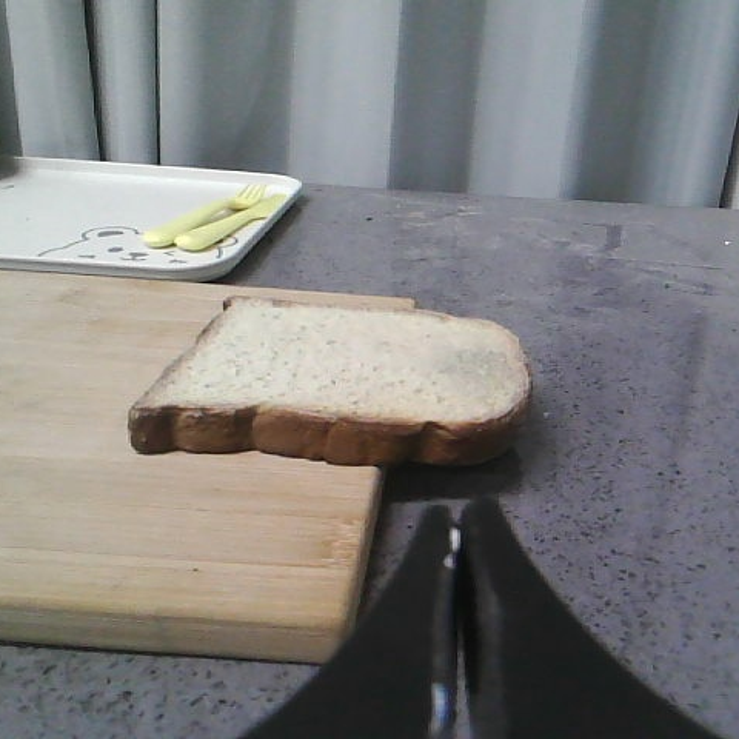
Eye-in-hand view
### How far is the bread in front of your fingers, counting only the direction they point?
165 millimetres

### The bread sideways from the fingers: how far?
46 millimetres left

